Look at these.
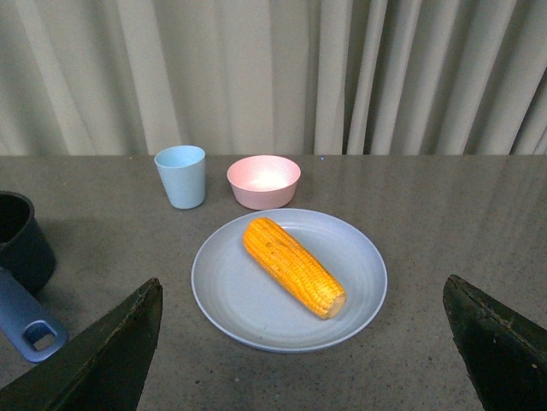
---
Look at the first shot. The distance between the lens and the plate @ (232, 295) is 38.8 centimetres.
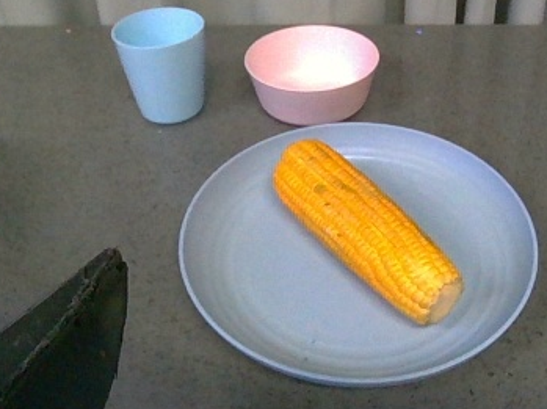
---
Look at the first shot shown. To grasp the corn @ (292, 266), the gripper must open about 4.7 centimetres.
